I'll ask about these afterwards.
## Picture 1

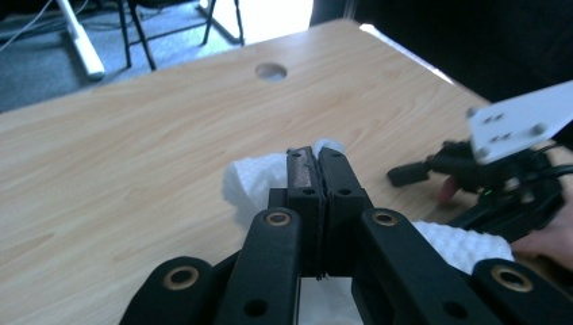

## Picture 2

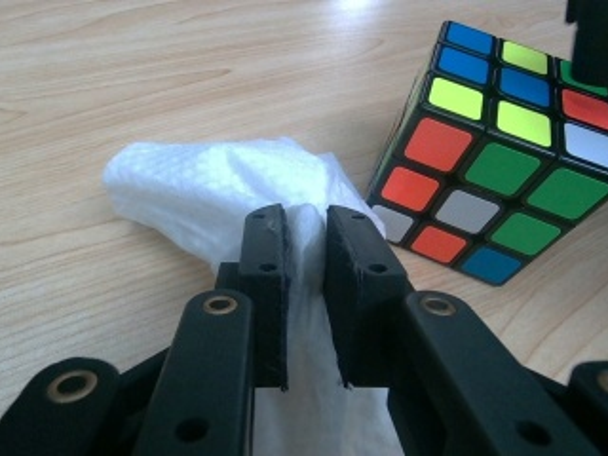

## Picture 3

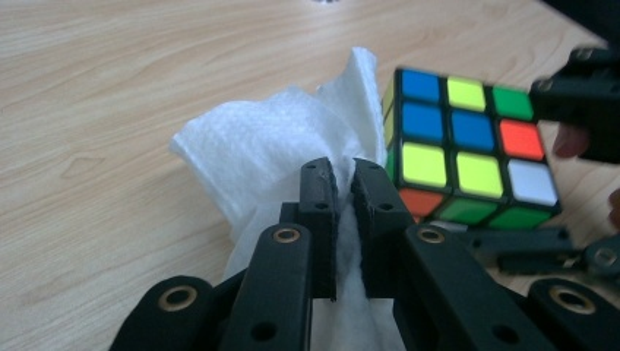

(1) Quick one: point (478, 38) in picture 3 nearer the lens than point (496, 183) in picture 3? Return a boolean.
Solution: false
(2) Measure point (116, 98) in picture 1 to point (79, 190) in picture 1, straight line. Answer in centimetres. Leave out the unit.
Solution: 14.4
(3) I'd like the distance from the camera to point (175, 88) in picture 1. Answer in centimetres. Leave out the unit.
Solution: 40.4
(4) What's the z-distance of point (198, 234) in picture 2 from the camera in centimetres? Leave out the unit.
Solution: 10.7
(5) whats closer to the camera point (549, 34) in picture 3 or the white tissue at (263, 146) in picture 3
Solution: white tissue at (263, 146) in picture 3
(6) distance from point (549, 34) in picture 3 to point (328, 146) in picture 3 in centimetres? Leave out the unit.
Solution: 36.3
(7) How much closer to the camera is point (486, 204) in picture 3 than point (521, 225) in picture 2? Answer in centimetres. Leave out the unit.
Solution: 2.6
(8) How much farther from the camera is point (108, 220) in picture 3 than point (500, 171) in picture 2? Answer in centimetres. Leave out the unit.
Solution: 4.0
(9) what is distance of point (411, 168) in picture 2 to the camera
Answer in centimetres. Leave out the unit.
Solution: 12.2
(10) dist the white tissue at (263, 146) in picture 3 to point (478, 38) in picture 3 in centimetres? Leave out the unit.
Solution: 29.2
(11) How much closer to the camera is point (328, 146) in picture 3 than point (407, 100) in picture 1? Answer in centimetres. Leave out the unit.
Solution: 32.5
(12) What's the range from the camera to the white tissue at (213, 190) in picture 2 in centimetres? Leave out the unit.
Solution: 9.7
